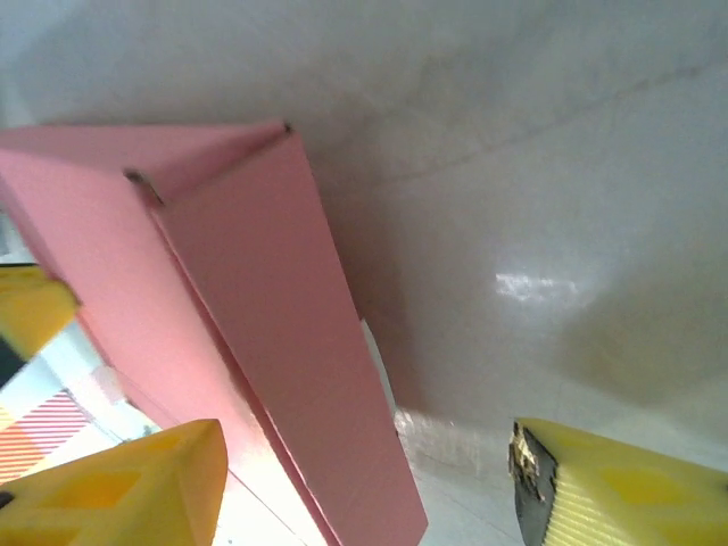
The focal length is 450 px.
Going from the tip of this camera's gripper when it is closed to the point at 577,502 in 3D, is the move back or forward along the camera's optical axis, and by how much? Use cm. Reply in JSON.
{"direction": "back", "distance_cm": 2.7}

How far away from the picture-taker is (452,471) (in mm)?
146

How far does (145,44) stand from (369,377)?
4.41 inches

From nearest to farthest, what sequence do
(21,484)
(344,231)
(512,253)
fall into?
(21,484) < (512,253) < (344,231)

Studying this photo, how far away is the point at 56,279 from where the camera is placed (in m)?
0.218

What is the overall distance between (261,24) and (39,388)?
2.800ft

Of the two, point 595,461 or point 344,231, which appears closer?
point 595,461

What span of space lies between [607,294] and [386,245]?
0.049 m

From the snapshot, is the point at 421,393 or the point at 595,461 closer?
the point at 595,461

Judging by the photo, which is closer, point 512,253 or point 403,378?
point 512,253

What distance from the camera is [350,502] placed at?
11.4cm

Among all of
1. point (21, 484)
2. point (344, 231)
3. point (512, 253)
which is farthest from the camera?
point (344, 231)

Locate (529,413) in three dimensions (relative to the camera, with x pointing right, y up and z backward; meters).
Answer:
(0.042, -0.034, -0.110)

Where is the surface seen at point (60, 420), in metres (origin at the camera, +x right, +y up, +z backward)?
(-0.515, -0.252, -0.765)

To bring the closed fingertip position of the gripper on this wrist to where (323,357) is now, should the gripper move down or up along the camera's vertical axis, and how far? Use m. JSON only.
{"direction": "up", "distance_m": 0.017}

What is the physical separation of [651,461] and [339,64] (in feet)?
0.299

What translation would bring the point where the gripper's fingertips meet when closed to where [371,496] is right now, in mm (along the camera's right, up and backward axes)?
(2, -24, -26)

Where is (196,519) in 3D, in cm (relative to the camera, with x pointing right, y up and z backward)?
(-2.9, -4.4, -7.9)

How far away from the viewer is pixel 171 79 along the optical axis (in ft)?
0.418

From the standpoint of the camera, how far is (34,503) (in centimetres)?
6.2

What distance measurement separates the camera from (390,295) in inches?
4.67

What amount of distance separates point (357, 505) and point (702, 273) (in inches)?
3.69

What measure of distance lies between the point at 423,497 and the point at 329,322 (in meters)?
0.109

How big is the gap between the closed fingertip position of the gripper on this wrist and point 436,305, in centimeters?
3.7

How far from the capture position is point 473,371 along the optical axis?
0.114 metres

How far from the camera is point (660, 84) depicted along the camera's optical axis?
61mm

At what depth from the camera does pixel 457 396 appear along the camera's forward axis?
124mm
